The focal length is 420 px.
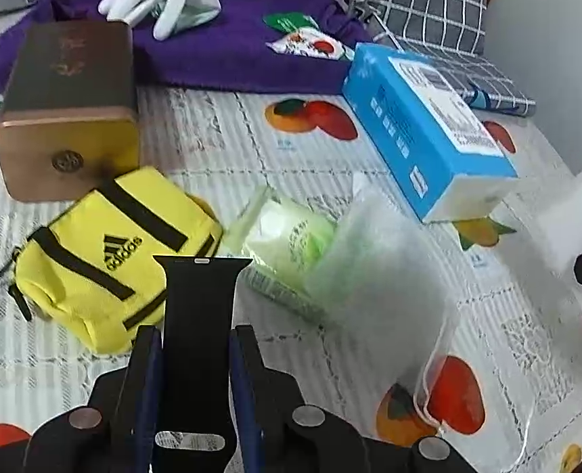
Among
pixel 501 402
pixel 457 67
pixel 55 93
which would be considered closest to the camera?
pixel 55 93

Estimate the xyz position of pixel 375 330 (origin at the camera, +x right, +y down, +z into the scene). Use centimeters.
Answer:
(4.9, 5.2, 22.9)

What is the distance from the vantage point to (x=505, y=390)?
24.2cm

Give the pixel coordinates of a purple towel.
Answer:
(235, 47)

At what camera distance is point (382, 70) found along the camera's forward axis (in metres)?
0.316

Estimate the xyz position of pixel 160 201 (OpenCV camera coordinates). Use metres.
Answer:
(-0.069, -0.019, 0.215)

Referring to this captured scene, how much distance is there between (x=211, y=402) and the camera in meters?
0.109

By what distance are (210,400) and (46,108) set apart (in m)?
0.166

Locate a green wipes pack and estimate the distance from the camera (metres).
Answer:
(285,237), 0.226 metres

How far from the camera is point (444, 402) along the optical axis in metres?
0.222

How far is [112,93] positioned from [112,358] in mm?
139

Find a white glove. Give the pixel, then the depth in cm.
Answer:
(160, 0), 34.2 cm

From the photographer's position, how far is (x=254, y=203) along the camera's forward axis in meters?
0.231

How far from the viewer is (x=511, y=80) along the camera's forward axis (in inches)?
20.93

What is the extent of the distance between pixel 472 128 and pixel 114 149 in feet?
0.878

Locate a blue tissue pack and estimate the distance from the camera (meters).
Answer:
(428,132), 0.282 meters

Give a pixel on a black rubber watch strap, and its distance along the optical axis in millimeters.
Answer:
(197, 331), 118 millimeters

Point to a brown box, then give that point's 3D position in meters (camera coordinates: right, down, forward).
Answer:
(69, 115), at (-0.108, -0.062, 0.180)

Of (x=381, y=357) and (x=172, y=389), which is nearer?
(x=172, y=389)

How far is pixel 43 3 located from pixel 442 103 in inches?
13.54

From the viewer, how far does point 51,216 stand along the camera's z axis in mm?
212

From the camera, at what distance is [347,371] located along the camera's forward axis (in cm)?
21.6

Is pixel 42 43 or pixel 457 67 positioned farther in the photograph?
pixel 457 67
